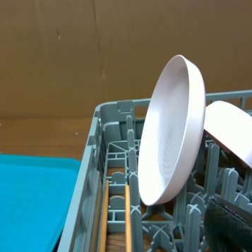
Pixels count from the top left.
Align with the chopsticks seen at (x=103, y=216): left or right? Right
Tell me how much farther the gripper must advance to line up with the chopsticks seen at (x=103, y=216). 0.149 meters
